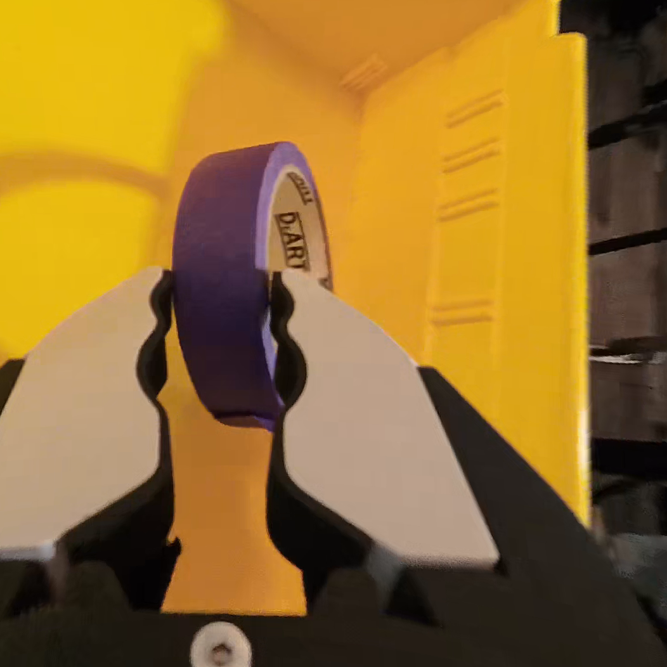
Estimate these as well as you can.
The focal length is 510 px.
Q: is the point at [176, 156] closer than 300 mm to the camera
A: yes
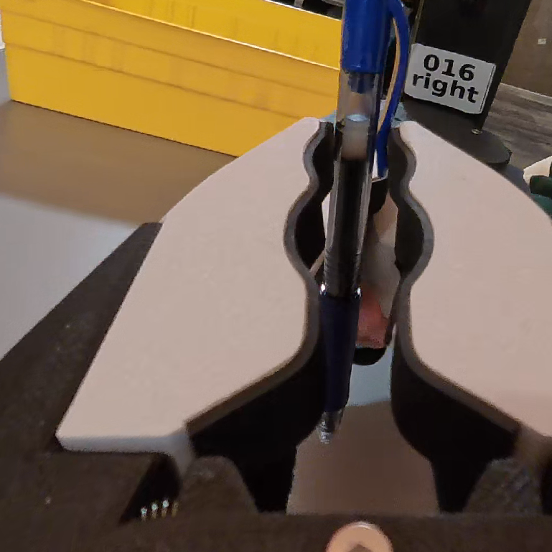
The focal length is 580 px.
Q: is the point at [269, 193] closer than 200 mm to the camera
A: yes
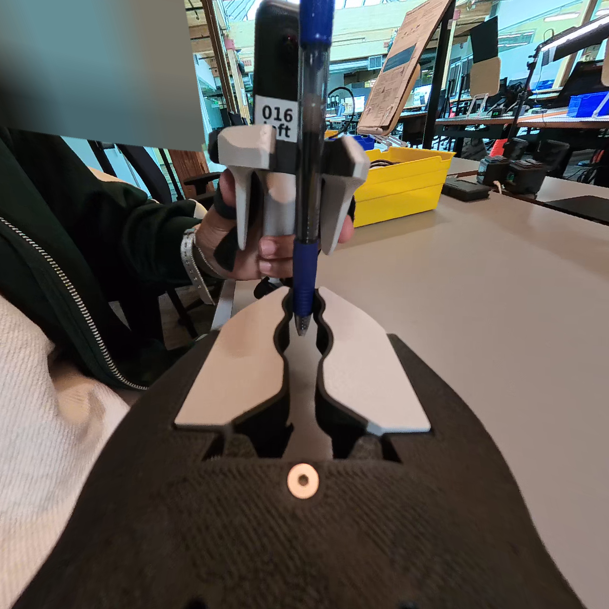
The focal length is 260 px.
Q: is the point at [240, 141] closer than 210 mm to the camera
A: yes
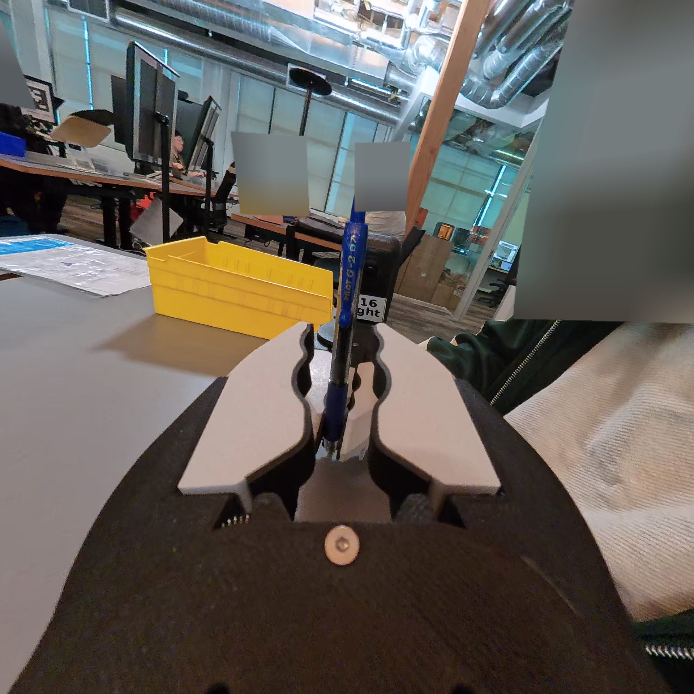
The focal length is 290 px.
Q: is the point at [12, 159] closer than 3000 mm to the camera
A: yes
